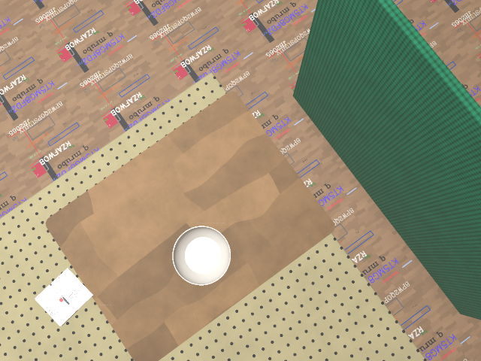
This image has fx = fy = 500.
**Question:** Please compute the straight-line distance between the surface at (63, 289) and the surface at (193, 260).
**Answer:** 10.0 inches.

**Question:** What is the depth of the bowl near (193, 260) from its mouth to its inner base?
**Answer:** 1.1 inches.

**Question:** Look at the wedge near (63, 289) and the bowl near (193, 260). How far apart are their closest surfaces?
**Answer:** 6.7 inches.

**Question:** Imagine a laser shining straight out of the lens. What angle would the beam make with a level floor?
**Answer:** 81°.

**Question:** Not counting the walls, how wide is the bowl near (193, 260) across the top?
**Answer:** 4.2 inches.

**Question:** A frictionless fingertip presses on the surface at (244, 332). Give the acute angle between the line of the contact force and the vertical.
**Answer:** 0°.

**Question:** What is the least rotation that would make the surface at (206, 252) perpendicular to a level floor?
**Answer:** 90°.

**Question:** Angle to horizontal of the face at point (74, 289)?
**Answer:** 8°.

